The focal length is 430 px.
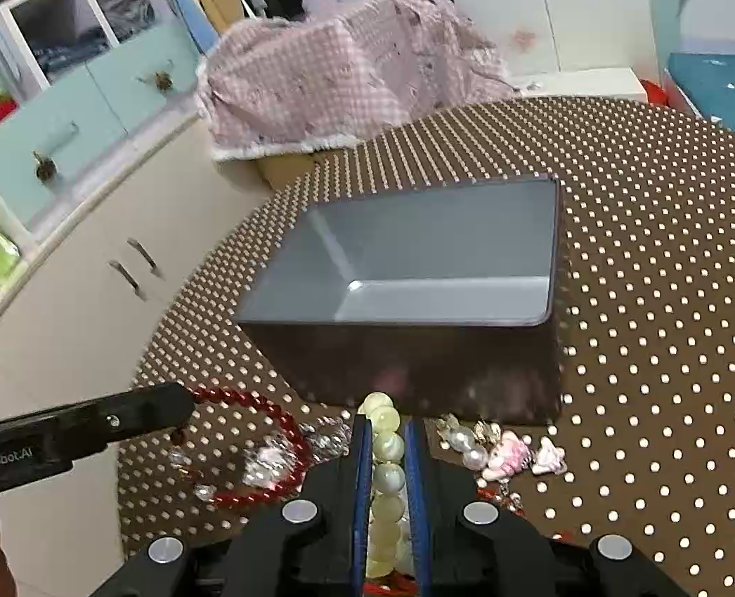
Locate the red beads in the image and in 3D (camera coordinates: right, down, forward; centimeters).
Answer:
[303, 447], at (-3.4, 7.7, 21.4)

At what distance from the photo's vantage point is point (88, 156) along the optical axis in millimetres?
871

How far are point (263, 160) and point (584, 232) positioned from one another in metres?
1.111

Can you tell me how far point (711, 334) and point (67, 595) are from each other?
1132 millimetres

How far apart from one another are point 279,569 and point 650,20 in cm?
170.0

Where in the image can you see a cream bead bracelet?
(387, 447)

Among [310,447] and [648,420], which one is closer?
[648,420]

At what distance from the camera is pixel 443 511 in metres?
0.080

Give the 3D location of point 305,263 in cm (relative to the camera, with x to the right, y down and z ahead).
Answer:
(-3.6, -2.1, 25.2)

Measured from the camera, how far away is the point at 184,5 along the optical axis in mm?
998

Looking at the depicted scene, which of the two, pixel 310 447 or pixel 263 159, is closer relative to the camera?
pixel 310 447

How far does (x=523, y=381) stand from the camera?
0.515ft

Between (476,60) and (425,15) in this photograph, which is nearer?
(425,15)

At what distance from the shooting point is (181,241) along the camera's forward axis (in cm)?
102.3

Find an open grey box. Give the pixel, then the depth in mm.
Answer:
(443, 293), 258 mm

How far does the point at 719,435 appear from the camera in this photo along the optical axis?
133mm

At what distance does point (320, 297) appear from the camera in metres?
0.266

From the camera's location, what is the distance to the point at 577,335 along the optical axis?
0.666 ft

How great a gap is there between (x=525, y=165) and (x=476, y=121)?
0.410 feet

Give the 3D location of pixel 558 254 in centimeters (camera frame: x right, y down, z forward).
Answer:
(7.3, -1.8, 15.5)
